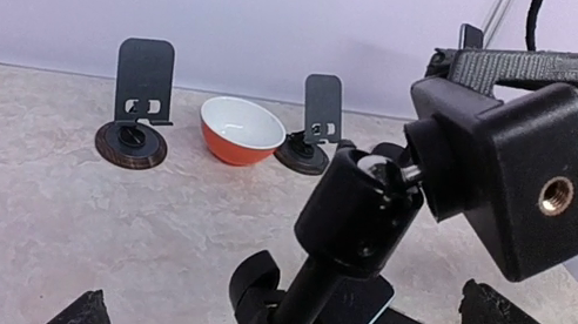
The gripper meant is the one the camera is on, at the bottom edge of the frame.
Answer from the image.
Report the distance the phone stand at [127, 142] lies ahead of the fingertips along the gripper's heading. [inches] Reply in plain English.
Approx. 14.1 inches.
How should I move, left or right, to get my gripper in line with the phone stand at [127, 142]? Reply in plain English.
For the phone stand at [127, 142], it's left.
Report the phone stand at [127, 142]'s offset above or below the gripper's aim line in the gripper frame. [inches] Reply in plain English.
Shift 6.4 inches down.
